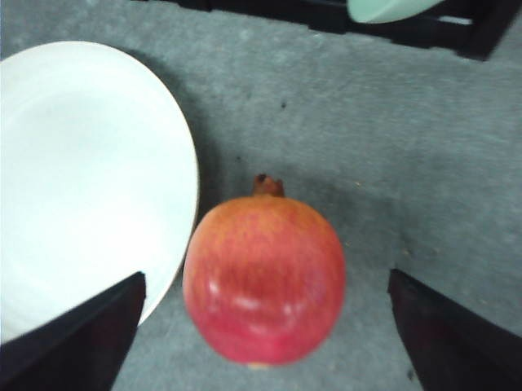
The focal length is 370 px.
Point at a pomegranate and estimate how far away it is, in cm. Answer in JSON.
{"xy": [263, 281], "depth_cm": 14.4}
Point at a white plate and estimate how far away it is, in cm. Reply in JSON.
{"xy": [81, 179], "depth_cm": 24.8}
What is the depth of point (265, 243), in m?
0.149
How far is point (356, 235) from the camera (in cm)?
20.9
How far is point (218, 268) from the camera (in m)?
0.149
